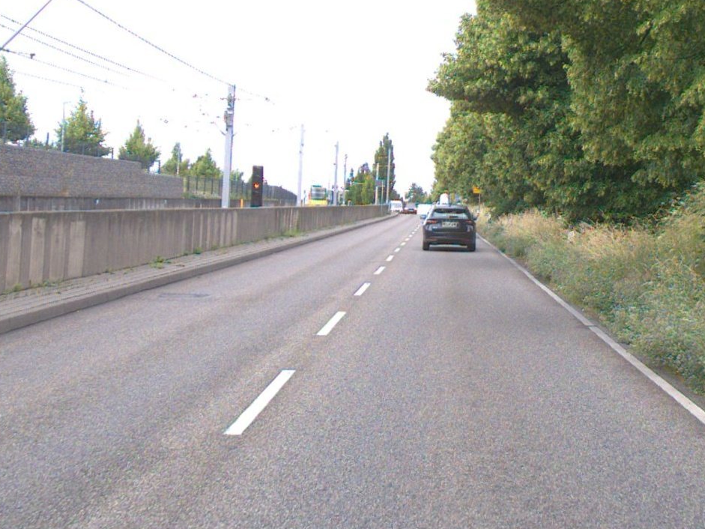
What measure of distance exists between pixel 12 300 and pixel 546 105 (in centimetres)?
1674

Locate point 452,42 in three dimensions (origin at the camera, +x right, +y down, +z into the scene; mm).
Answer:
(2517, -5315, 30130)

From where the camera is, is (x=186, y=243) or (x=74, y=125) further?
(x=74, y=125)

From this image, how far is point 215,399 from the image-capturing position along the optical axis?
9.55 m

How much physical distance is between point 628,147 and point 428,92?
12.2 metres

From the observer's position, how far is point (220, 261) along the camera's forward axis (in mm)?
27637

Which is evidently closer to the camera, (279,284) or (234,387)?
(234,387)

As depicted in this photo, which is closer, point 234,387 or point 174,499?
point 174,499

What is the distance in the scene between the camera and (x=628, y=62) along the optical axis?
51.7 feet

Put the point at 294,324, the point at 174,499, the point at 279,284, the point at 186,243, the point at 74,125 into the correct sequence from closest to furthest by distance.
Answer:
the point at 174,499, the point at 294,324, the point at 279,284, the point at 186,243, the point at 74,125

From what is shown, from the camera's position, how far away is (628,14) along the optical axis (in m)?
15.9

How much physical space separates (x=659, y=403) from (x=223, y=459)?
3871 millimetres

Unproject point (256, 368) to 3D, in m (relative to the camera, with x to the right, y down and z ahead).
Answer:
(-0.87, 0.91, 11.30)

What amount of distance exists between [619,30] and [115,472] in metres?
12.3

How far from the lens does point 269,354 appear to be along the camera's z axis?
40.4ft

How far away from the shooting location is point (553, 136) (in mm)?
29369

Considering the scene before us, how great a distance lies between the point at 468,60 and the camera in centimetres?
3375

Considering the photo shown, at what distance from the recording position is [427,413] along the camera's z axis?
8940mm

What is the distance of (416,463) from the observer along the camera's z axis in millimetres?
7178

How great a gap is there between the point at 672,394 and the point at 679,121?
651 cm

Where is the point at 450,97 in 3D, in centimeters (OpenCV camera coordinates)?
(249, -406, 3062)

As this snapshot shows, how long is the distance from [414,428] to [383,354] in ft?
13.4

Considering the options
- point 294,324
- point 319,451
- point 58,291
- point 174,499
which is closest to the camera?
point 174,499
